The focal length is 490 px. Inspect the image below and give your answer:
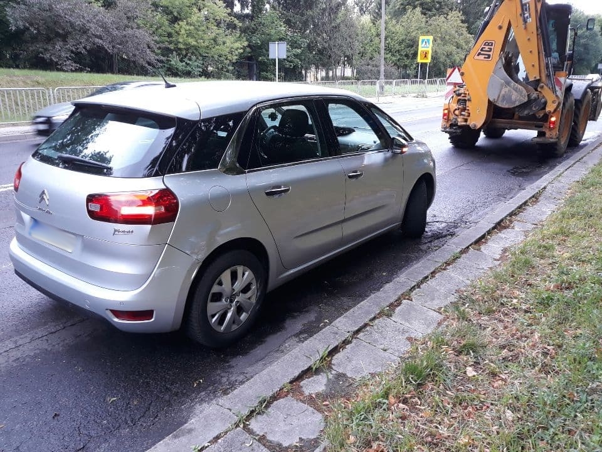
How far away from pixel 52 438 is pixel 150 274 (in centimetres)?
98

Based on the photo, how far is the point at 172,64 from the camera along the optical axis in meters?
31.0

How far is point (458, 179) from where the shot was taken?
891 cm

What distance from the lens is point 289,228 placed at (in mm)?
3600

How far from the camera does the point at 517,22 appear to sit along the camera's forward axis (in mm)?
9070

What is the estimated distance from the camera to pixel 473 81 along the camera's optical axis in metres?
9.79

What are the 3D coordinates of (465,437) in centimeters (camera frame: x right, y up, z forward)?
(78, -101, 233)

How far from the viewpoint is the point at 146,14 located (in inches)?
1105

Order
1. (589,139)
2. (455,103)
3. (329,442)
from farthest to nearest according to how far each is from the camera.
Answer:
(589,139) → (455,103) → (329,442)

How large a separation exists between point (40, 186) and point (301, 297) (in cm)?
219

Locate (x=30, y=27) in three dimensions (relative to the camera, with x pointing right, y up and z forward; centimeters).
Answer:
(-1260, 921, 2280)

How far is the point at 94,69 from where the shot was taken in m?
27.3

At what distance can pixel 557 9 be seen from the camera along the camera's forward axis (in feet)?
35.8

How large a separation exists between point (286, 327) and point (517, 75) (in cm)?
851

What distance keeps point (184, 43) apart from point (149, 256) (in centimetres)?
3199

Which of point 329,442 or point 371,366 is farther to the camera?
point 371,366

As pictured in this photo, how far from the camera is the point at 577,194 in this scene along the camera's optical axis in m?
6.51

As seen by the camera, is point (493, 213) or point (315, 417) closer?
point (315, 417)

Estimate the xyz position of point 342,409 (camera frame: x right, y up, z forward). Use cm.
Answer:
(22, -95, 253)

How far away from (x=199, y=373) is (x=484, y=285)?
2303 mm

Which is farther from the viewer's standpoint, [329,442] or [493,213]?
[493,213]

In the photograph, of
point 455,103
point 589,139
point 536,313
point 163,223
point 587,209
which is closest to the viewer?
point 163,223

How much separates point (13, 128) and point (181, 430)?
579 inches
